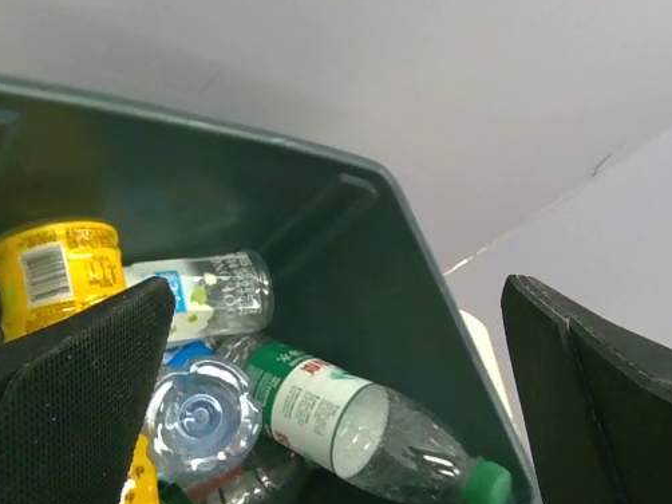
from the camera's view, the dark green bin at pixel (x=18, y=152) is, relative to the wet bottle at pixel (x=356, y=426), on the left.
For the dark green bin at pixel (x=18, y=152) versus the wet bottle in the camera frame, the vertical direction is up.
